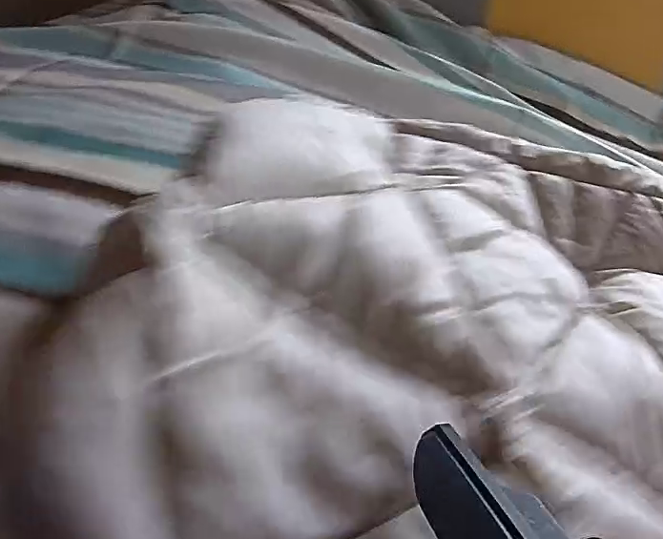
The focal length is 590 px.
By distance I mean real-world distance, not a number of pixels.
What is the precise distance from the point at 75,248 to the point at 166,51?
34.7cm

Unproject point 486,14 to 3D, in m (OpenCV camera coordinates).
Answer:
(0.283, -0.421, 0.917)

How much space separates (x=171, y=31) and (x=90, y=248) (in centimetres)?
38.8

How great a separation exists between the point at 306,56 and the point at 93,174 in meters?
0.346

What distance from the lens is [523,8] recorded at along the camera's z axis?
91.1 centimetres

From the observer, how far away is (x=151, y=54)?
533 mm

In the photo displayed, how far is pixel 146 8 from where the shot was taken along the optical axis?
0.649 meters

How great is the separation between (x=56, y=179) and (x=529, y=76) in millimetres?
800

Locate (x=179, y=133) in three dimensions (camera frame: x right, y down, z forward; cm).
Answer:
(-9.7, -9.0, 37.1)

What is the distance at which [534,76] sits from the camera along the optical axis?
35.01 inches

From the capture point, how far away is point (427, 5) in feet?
2.989

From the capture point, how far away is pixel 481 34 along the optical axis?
2.934 ft

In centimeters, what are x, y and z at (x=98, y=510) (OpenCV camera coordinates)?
(-5.9, 6.5, 13.9)

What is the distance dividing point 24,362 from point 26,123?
0.210 m

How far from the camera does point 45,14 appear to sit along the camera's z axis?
132.0 cm

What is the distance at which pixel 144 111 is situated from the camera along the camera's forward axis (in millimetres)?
387

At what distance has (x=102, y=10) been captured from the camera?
75.2 cm

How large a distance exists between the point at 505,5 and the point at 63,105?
0.804 meters
